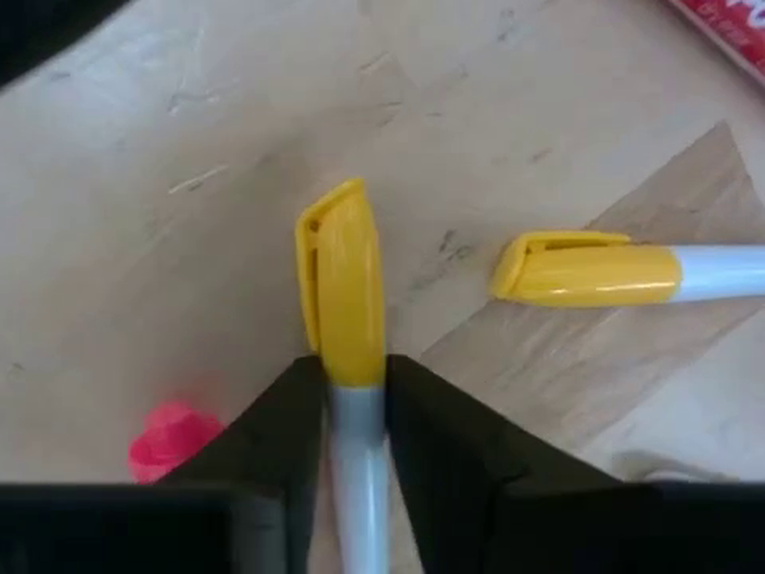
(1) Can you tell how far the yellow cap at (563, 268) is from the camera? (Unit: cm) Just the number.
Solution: 10.1
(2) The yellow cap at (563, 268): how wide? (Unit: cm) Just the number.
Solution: 1.6
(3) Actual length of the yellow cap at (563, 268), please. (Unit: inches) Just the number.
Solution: 1.4
